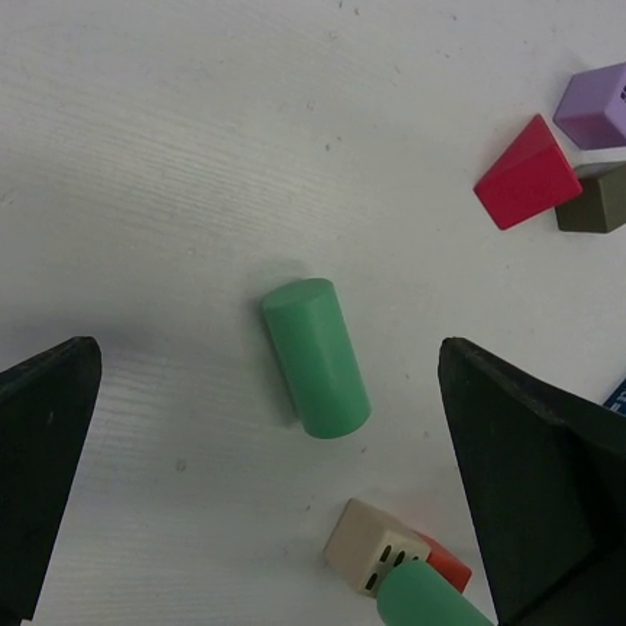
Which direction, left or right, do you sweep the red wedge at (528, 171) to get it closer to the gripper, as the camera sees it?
left
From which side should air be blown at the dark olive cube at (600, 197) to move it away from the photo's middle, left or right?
left
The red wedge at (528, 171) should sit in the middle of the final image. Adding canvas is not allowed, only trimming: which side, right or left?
left
